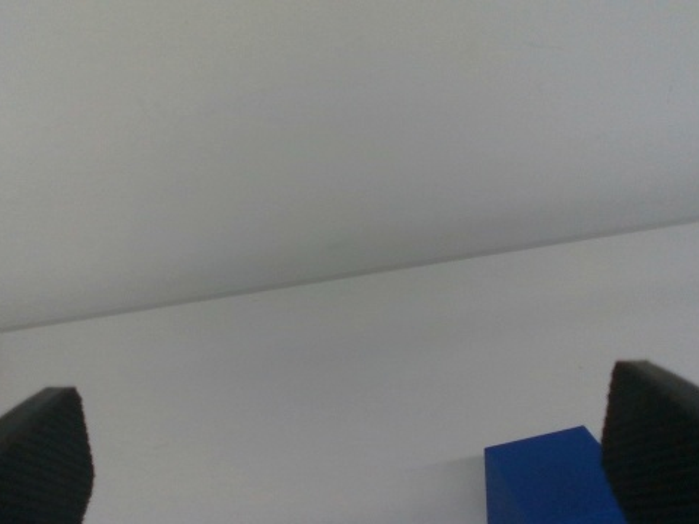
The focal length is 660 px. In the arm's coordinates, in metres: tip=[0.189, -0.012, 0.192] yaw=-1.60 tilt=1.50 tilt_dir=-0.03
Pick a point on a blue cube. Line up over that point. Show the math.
Blue cube: pixel (549, 476)
Where the gripper would land: below the image
Error right in the image ≈ 0.080 m
Error up in the image ≈ 0.115 m
Image right, in the arm's axes = (cos(yaw), sin(yaw)) = (cos(-1.60), sin(-1.60)) = (-0.029, -1.000)
Image up, in the arm's axes = (-sin(yaw), cos(yaw)) = (1.000, -0.029)
Move = error right × image right + error up × image up = 0.080 × (-0.029, -1.000) + 0.115 × (1.000, -0.029) = (0.113, -0.083) m
Target = tip + move = (0.189, -0.012) + (0.113, -0.083) = (0.302, -0.095) m
Length of the move = √(0.113² + (-0.083)²) = 0.140 m
Lined up to begin with (within 0.02 m)? 0.140 ≥ 0.02, so no
